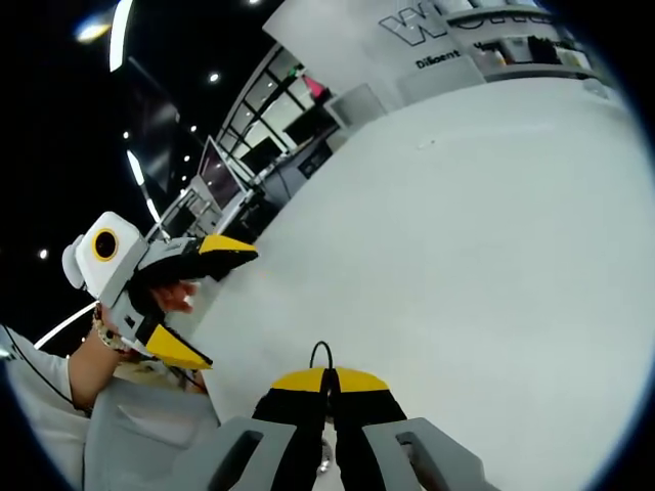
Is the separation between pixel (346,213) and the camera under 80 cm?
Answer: Yes.
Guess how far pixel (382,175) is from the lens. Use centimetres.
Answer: Its depth is about 38.7 cm.
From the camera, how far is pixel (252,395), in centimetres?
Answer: Close to 21.1 cm.
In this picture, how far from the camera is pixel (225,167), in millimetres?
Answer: Its depth is about 582 mm.
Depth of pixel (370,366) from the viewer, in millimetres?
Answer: Looks like 158 mm.
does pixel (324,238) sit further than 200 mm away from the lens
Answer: Yes.
